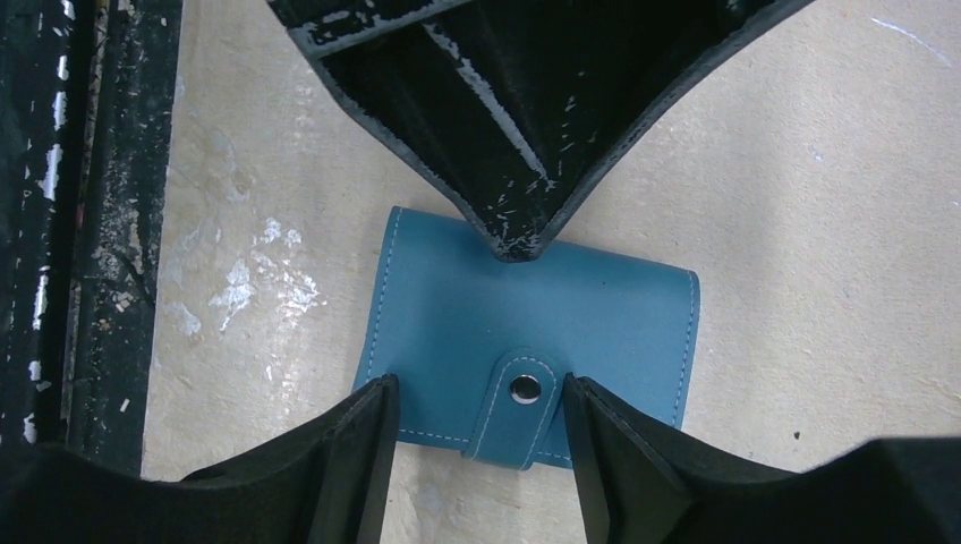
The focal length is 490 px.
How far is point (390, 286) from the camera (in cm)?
15.3
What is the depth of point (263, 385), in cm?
17.8
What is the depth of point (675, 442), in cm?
8.7
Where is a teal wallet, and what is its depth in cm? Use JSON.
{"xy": [485, 325], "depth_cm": 15.4}
